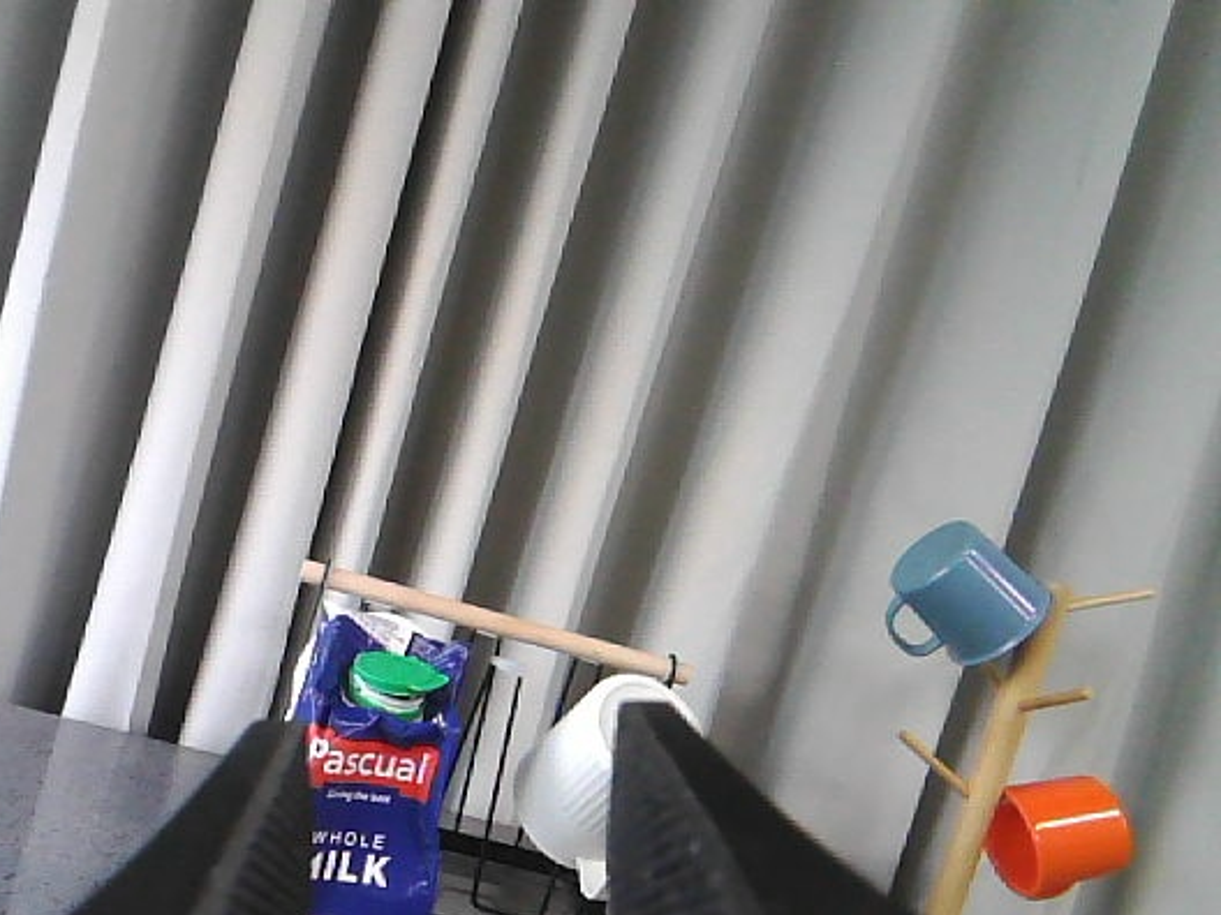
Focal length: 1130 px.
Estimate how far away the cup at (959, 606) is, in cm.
72.1
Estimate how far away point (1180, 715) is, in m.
0.885
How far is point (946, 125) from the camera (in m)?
0.853
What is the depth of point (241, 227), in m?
0.774
